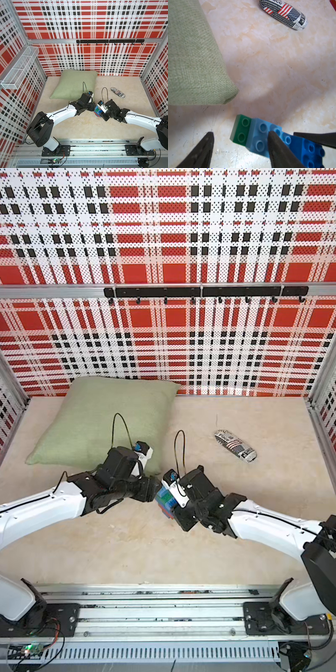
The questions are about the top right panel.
What is the distance that the fingertips are from the bricks located at [258, 136]? Tell me briefly.
Approximately 0.021 m.
The green brick located at [240, 131] closer than 0.032 m to the fingertips?
yep
